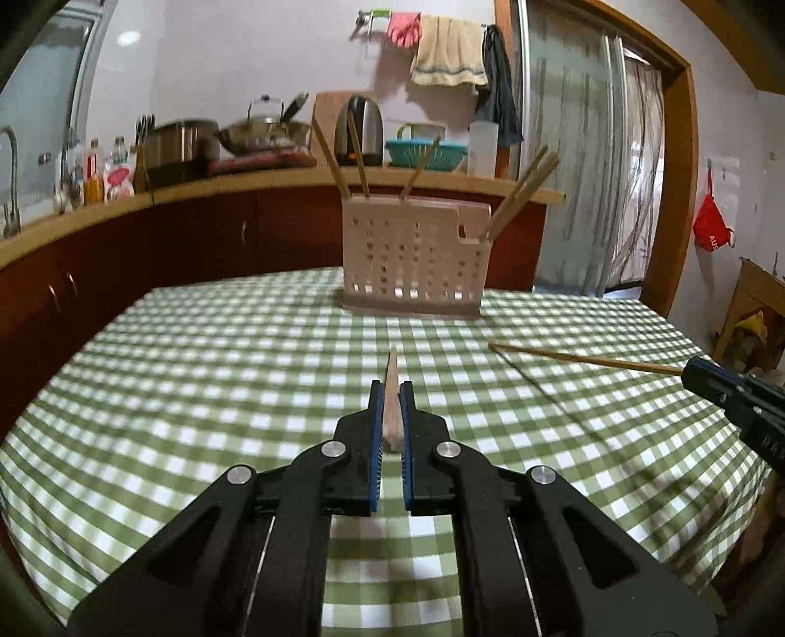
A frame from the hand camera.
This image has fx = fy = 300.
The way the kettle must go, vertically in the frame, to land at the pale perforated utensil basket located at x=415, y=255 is down.
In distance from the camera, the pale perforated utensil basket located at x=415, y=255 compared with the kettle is closer.
